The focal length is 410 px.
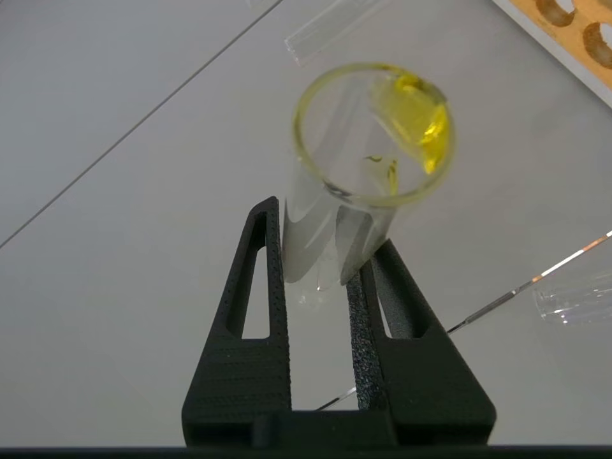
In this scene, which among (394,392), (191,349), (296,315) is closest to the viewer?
(394,392)

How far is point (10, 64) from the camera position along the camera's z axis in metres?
0.561

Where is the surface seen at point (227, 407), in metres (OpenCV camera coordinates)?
(-0.014, 0.031, 0.070)

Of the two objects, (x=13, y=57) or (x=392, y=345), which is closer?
(x=392, y=345)

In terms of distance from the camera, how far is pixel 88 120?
513 mm

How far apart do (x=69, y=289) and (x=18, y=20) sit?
410 millimetres

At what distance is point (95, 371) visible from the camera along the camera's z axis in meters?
0.464

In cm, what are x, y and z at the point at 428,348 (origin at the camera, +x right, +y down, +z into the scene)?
(2.4, 2.3, 8.2)

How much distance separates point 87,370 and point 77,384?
0.021m

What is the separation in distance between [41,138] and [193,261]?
0.292 meters

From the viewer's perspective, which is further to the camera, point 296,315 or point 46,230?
point 46,230

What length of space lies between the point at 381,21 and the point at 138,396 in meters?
0.483

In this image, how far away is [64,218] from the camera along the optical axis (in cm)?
50.7

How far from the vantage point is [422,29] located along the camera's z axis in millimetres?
418

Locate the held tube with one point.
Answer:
[357, 173]

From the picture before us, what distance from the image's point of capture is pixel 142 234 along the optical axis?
476mm

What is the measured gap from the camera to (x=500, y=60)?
39.1 centimetres

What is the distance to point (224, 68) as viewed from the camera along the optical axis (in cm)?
48.0
